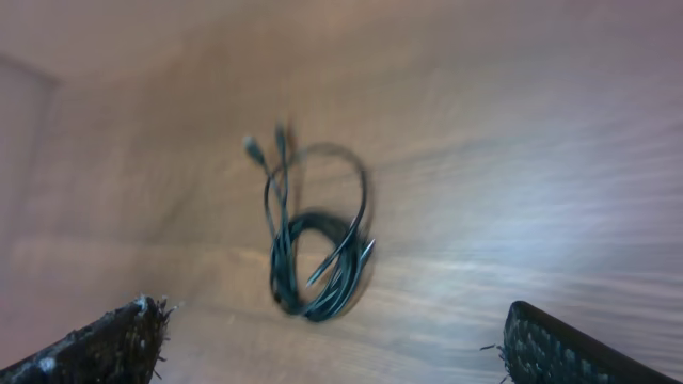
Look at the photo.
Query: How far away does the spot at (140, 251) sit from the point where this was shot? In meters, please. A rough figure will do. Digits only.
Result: 0.56
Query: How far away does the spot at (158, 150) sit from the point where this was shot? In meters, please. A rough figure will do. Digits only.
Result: 0.59
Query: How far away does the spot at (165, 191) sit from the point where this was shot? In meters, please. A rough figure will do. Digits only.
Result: 0.56
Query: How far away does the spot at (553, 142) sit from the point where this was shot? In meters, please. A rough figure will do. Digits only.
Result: 0.30
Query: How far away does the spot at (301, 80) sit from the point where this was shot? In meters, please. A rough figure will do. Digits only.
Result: 0.46
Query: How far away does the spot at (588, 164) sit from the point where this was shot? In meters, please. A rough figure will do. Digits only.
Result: 0.29
